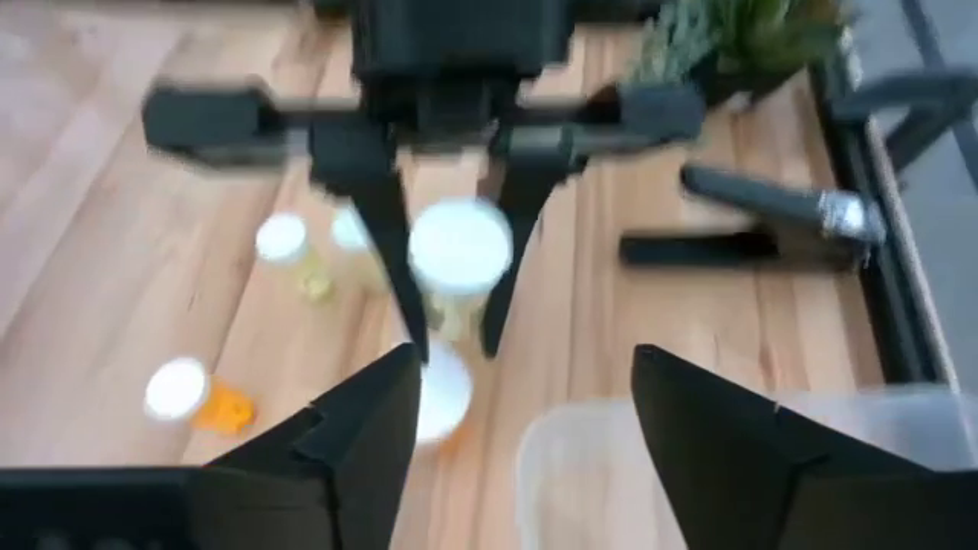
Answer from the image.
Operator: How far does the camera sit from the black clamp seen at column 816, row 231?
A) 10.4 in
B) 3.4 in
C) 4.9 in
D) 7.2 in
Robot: A)
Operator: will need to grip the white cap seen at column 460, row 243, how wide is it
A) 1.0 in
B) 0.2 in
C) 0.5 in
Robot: A)
